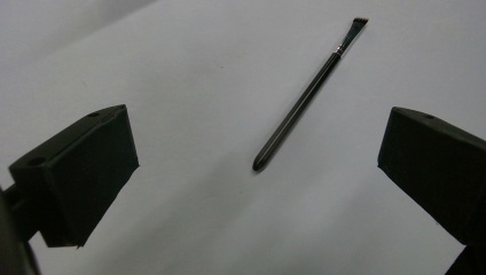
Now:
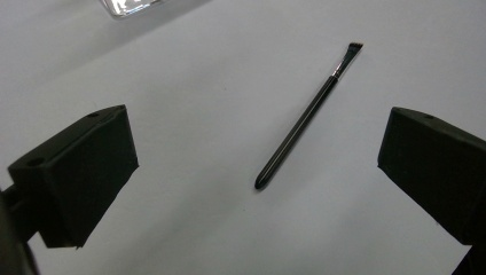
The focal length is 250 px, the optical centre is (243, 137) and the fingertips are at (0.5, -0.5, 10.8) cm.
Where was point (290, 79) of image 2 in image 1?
[290, 57]
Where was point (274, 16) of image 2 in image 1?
out of view
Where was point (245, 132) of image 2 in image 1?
[243, 112]
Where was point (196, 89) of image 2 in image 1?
[192, 68]
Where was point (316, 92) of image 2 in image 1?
[318, 71]
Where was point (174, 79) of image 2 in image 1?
[169, 58]
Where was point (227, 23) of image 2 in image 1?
out of view
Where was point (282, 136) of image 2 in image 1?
[282, 116]
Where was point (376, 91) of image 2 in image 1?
[381, 68]
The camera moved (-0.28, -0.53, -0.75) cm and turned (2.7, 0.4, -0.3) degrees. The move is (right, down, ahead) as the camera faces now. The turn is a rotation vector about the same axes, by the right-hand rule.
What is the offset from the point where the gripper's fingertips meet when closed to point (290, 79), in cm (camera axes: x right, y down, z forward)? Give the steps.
Same point in image 1: (290, 57)
Lens distortion: small
Corrected for the turn = (290, 57) rotated by (-2.7, -0.4, 0.3) degrees = (288, 70)
Disparity in y = 70 - 79 = -9 px, too small to triangulate
Estimated depth: about 19.1 cm
Right of the camera = (x - centre x) * depth / focal length = (290 - 243) * 19.1 / 250 = 3.6 cm
Down from the camera = (y - centre y) * depth / focal length = (79 - 137) * 19.1 / 250 = -4.4 cm
Offset = (right, down, depth) - fingertips = (3.6, -4.4, 19.1) - (0.5, -0.5, 10.8) = (3.1, -3.9, 8.3) cm
Between the fingers? no
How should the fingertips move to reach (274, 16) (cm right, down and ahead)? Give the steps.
Same point in image 1: out of view, so can't triangulate
Estimated depth: about 21.9 cm
Right of the camera = (x - centre x) * depth / focal length = (274 - 243) * 21.9 / 250 = 2.7 cm
Down from the camera = (y - centre y) * depth / focal length = (16 - 137) * 21.9 / 250 = -10.6 cm
Offset = (right, down, depth) - fingertips = (2.7, -10.6, 21.9) - (0.5, -0.5, 10.8) = (2.2, -10.1, 11.1) cm
Between the fingers? no
